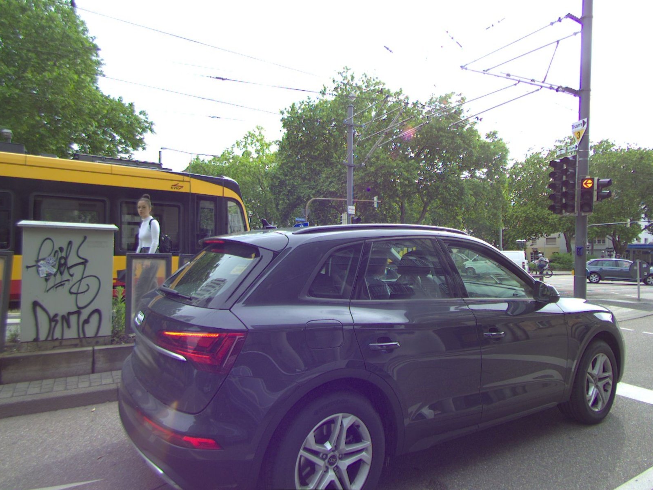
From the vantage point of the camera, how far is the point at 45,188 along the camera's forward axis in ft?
28.4

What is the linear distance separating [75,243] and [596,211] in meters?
73.2

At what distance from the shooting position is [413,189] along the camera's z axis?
44.4 m

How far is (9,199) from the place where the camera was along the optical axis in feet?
27.5

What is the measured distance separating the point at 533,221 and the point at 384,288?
7917 centimetres

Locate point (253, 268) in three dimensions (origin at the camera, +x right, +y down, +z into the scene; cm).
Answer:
(-39, 12, 215)

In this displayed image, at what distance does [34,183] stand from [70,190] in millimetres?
681

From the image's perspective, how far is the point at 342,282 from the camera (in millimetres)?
2348

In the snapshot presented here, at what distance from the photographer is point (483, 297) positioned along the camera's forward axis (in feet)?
9.36

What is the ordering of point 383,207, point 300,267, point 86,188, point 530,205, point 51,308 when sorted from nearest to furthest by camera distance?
point 300,267 < point 51,308 < point 86,188 < point 383,207 < point 530,205

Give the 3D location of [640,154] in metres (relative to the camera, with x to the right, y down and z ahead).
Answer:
(45.42, -12.53, 59.92)

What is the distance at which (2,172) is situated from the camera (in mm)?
8280

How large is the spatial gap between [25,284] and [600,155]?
75165 millimetres

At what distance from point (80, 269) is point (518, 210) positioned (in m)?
79.6

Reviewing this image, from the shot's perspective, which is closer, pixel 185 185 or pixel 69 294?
pixel 69 294

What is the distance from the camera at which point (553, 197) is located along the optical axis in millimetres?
10391

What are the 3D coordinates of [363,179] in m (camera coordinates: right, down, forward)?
(3.58, -6.10, 39.17)

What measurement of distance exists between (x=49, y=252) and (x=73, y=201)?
8.29 m

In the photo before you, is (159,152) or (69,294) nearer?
(69,294)

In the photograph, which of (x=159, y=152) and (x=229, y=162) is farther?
(x=229, y=162)

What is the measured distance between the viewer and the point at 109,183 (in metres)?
9.36

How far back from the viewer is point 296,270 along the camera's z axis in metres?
2.20

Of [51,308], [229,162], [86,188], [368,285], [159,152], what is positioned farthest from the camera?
[229,162]
